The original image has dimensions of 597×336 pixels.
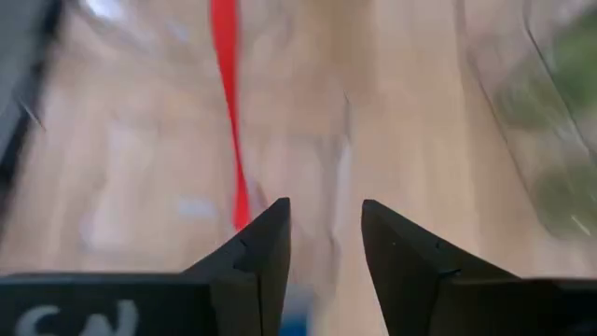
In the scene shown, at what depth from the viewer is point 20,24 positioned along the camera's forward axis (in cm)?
35.9

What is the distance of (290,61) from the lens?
342mm

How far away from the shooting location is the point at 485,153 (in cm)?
30.8

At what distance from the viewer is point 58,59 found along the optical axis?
0.351m

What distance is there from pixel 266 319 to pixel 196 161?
0.867ft

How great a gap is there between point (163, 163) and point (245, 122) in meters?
0.095

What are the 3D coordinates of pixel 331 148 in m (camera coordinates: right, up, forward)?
(0.035, 0.018, 0.313)

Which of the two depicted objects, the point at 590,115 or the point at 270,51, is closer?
the point at 590,115

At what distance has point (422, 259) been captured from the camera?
0.064m

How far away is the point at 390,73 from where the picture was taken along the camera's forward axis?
336 mm

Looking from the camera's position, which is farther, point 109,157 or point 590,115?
point 109,157

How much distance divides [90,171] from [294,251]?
226mm

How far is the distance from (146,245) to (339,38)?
301 mm

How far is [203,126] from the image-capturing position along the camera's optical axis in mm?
323

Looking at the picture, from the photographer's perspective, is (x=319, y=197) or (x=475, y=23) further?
(x=475, y=23)

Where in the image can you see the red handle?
[225,42]

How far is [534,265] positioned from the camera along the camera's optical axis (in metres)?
0.278

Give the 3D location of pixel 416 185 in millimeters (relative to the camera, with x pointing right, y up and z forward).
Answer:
(119, -19, 301)
